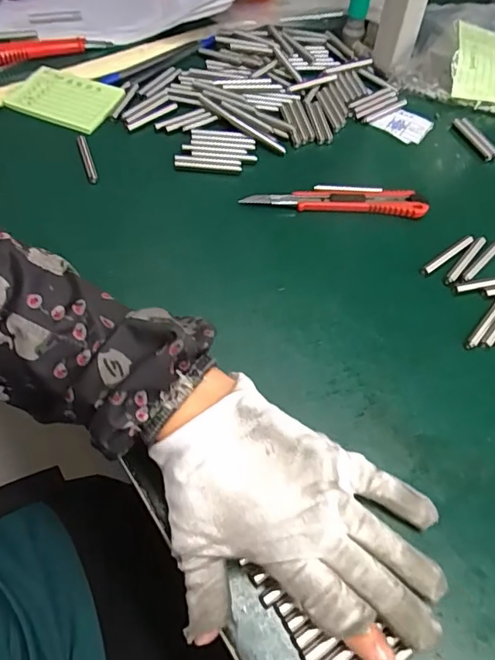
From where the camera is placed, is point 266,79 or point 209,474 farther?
point 266,79

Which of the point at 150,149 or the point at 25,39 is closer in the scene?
the point at 150,149

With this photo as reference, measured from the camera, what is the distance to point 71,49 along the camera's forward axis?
21.70 inches

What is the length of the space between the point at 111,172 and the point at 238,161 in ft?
0.382

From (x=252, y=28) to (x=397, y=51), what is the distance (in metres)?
0.164

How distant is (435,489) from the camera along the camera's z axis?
0.974 feet

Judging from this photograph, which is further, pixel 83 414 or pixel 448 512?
pixel 448 512

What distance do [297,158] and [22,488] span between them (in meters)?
0.396

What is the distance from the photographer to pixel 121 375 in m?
0.245

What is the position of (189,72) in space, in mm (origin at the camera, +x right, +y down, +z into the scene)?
(-61, -268, 529)

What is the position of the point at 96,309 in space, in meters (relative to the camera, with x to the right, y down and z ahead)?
(-0.077, -0.010, 0.257)

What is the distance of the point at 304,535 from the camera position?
247 millimetres

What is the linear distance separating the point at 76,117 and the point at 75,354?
0.324 metres

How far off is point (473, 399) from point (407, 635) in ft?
0.517

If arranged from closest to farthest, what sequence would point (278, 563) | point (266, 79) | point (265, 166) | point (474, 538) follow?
1. point (278, 563)
2. point (474, 538)
3. point (265, 166)
4. point (266, 79)

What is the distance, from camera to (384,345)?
35.4 cm

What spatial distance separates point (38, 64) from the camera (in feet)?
1.776

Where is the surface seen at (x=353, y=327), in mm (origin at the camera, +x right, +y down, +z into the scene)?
(76, -2, 364)

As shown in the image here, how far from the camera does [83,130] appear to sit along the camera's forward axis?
1.564ft

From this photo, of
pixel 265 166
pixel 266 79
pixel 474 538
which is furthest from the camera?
pixel 266 79

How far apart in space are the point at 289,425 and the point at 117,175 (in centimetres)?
30.4

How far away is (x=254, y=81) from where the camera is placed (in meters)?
0.521

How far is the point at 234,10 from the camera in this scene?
0.583m
